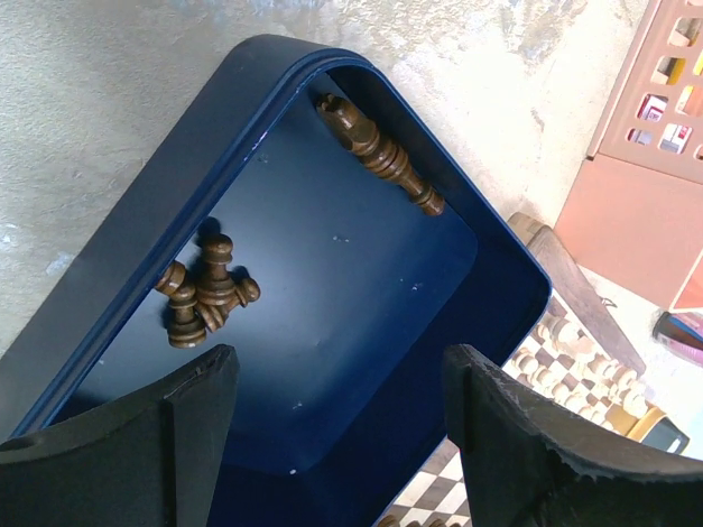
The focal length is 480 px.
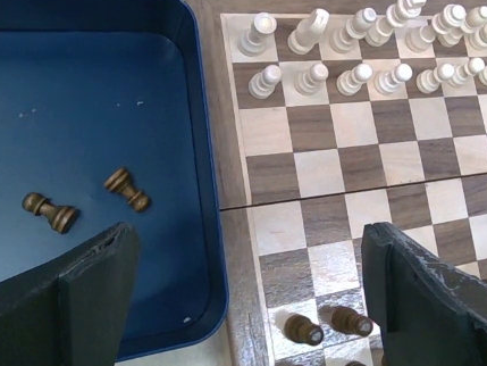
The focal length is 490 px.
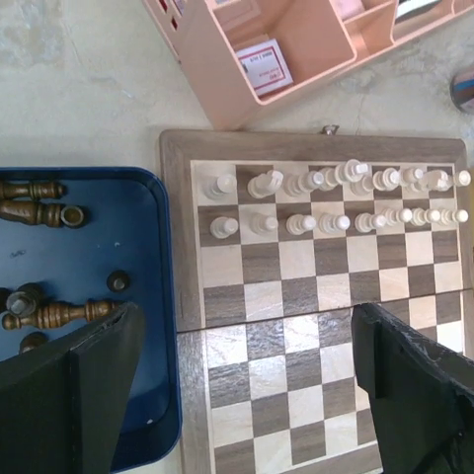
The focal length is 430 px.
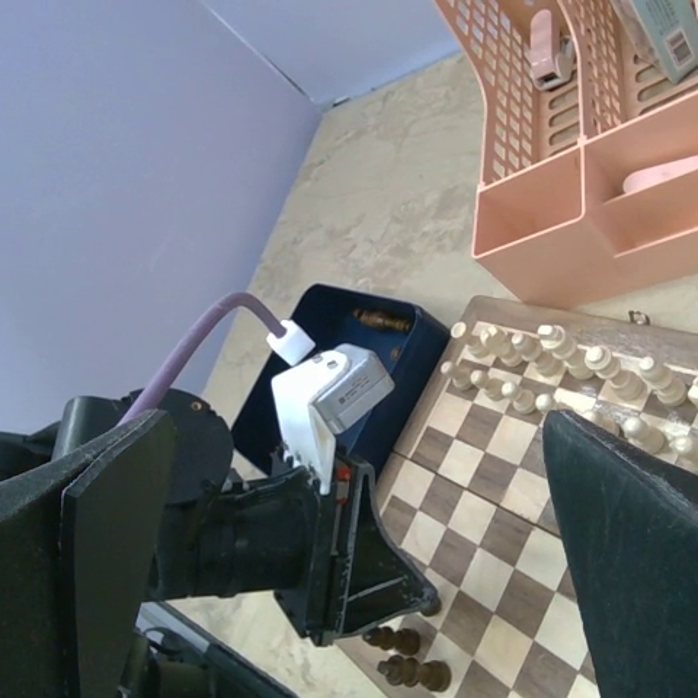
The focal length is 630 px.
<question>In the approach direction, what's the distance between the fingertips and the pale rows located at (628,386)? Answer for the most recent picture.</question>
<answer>13.9 centimeters</answer>
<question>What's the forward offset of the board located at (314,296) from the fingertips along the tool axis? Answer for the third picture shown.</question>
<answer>11.5 centimeters</answer>
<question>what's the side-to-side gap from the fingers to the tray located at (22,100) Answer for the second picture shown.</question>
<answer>left by 14.1 centimeters</answer>
